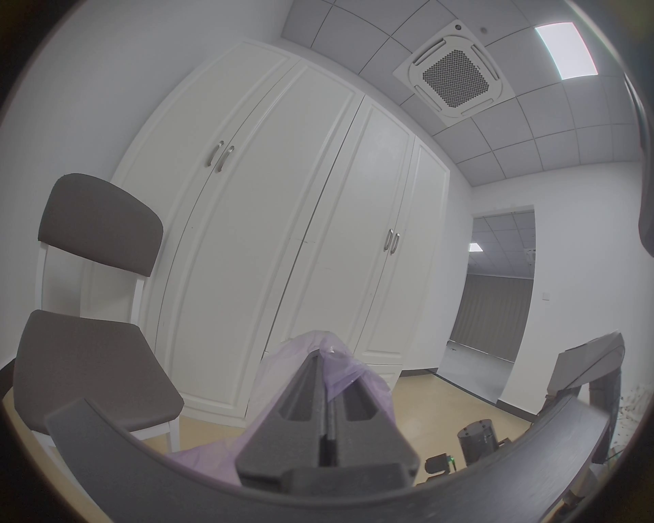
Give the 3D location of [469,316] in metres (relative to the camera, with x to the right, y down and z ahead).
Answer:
(5.022, 1.906, 4.984)

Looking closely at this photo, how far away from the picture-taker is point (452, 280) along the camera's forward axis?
6.600 ft

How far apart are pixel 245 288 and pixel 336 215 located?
440 mm

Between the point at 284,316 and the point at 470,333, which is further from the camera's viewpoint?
the point at 470,333

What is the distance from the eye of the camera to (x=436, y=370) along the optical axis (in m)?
2.028

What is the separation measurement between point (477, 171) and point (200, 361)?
11.499 ft

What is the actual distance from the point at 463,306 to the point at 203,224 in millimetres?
7215

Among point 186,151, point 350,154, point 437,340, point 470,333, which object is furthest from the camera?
point 470,333

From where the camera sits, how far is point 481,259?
4.588 meters

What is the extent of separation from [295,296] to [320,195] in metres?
0.395

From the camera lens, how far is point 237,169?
53.7 cm

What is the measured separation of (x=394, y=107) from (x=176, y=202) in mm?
2310

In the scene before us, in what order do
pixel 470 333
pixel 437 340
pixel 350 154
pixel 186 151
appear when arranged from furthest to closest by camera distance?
pixel 470 333 > pixel 437 340 > pixel 350 154 > pixel 186 151

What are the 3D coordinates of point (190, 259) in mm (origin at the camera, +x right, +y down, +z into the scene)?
(-448, -9, 493)

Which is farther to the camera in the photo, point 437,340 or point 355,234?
point 437,340

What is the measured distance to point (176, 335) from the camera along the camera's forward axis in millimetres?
472

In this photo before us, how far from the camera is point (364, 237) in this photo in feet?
2.463

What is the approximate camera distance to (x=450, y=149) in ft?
6.036

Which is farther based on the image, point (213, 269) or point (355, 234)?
point (355, 234)

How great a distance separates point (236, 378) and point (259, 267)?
0.444 meters

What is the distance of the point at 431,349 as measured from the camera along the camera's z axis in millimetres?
1910

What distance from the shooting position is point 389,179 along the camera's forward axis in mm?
798

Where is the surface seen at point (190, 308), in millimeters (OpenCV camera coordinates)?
(-461, 157, 494)
